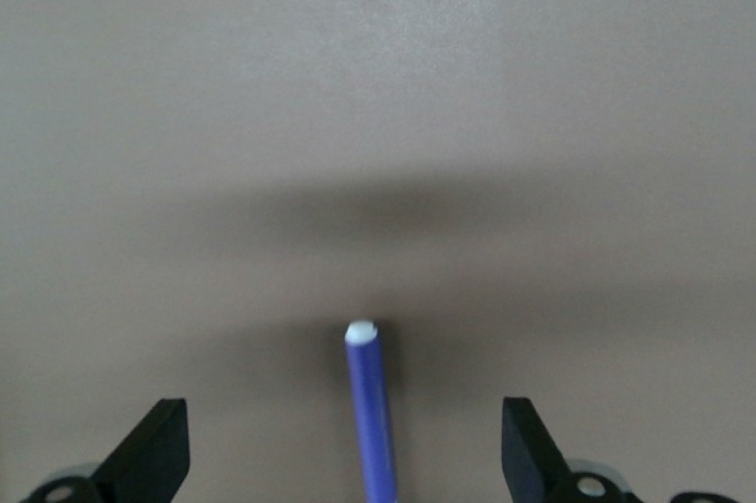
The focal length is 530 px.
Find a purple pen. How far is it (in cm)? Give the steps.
Pixel: (369, 425)
Edges: (357, 429), (390, 425)
Size in the image = sqrt((390 - 357)^2 + (429 - 425)^2) = 33 px
Physical size: about 1.6 cm
Distance from the camera = focal length * physical size / size in the image = 530 * 1.6 / 33 = 25.7 cm
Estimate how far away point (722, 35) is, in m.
0.22
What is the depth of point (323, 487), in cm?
26.9
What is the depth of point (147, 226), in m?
0.24
